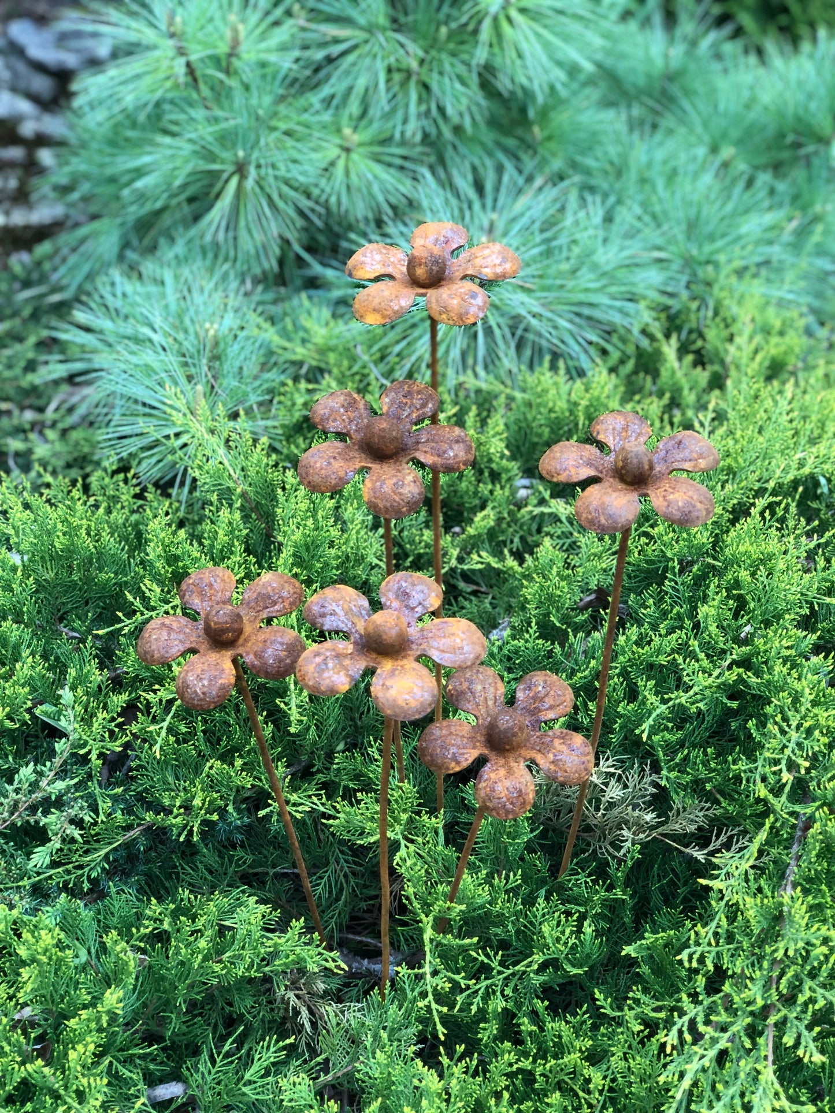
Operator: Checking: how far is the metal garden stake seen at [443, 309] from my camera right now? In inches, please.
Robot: I'd say 29.2 in.
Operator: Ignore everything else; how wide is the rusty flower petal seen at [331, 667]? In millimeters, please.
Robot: Probably around 26 mm.
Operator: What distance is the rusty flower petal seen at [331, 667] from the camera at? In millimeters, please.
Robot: Maybe 676 mm.
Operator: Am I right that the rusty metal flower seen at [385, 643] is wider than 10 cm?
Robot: No
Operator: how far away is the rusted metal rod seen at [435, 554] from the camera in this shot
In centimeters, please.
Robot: Close to 83.2 cm.
